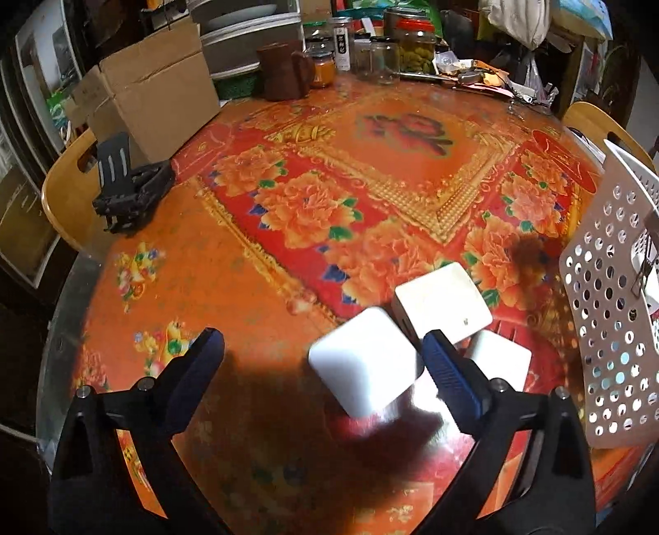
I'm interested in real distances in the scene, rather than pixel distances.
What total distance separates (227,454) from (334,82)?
60.1 centimetres

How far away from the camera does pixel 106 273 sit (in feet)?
0.69

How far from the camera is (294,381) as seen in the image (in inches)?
5.67

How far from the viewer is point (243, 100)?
1.424 feet

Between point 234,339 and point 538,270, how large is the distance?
25.6 cm

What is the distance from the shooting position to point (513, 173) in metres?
0.23

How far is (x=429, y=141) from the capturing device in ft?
0.91

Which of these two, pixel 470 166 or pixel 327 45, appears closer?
pixel 470 166

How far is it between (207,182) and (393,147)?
0.738 feet

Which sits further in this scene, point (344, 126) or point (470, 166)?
point (344, 126)

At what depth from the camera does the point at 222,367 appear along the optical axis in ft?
0.50

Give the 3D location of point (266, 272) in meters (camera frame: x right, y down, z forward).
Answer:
(-0.043, 0.010, 0.192)

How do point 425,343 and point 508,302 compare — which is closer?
point 425,343

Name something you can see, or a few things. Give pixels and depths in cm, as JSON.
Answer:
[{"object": "brown jug", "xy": [284, 69], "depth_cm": 34.7}, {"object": "white block charger", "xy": [363, 362], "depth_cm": 11.3}, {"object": "black folding stand", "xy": [132, 185], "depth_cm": 21.5}, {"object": "cardboard box", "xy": [161, 95], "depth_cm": 26.1}]

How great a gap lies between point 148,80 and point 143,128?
0.08 meters

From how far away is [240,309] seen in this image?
17.5cm

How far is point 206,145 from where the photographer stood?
1.087ft

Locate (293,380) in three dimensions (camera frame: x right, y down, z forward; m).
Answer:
(-0.018, 0.076, 0.144)
